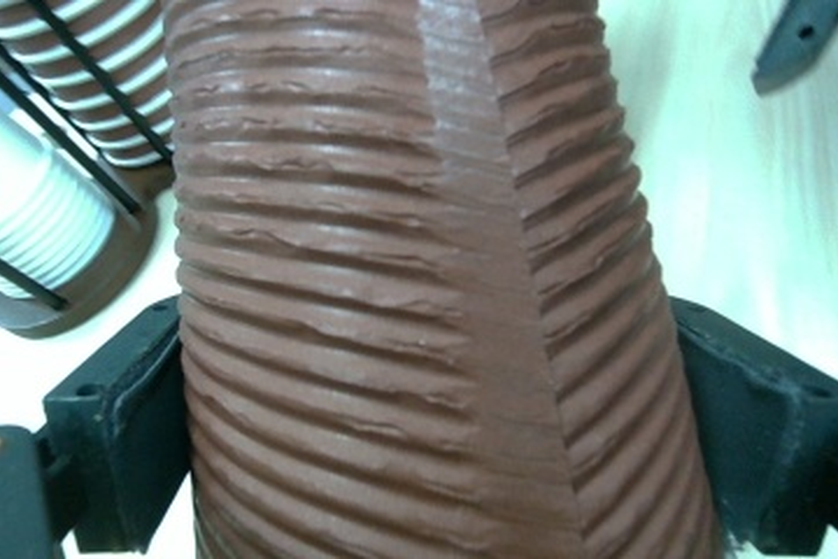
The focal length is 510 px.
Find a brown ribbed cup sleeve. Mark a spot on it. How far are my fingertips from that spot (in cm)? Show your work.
Where the fingertips would meet: pixel (422, 313), depth ≈ 11.4 cm
Brown ribbed cup sleeve: pixel (436, 390), depth ≈ 5.2 cm
Ahead = object depth - fingertip depth = 5.2 - 11.4 = -6.2 cm
Right of the fingertips ≈ -0.4 cm
Down from the fingertips ≈ 0.4 cm
Total distance = √(ahead² + right² + down²) = √((-6.2)² + (-0.4)² + 0.4²) = 6.2 cm
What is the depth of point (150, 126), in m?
0.28
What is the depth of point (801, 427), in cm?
6.1
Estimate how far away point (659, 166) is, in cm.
20.9
